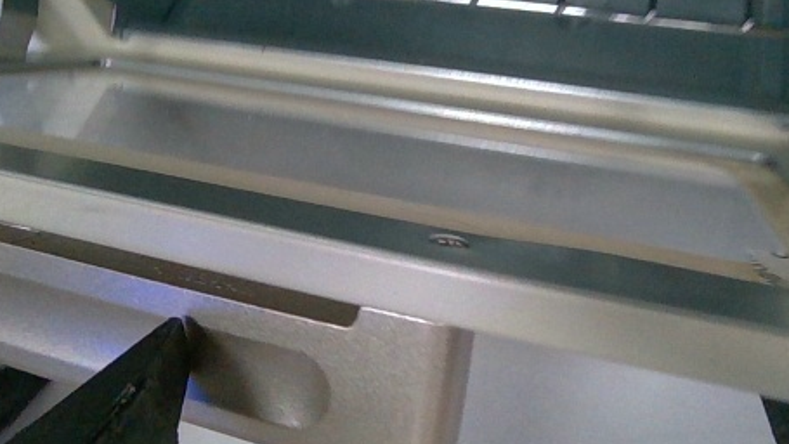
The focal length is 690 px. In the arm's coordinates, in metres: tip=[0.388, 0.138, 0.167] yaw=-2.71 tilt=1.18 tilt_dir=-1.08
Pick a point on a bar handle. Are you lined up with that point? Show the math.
Bar handle: pixel (318, 368)
Going straight down, the gripper lands at: (459, 339)
Gap right in the image ≈ -0.019 m
Gap up in the image ≈ -0.006 m
Image right, in the arm's axes = (cos(yaw), sin(yaw)) = (cos(-2.71), sin(-2.71)) = (-0.908, -0.418)
Image up, in the arm's axes = (-sin(yaw), cos(yaw)) = (0.418, -0.908)
Move = gap right · image right + gap up · image up = -0.019 · (-0.908, -0.418) + (-0.006) · (0.418, -0.908) = (0.015, 0.013) m
Target = tip + move = (0.388, 0.138) + (0.015, 0.013) = (0.403, 0.151) m
Distance to move = √(0.015² + 0.013²) = 0.01985 m
Lined up (within 0.02 m)? 0.01985 < 0.02, so yes
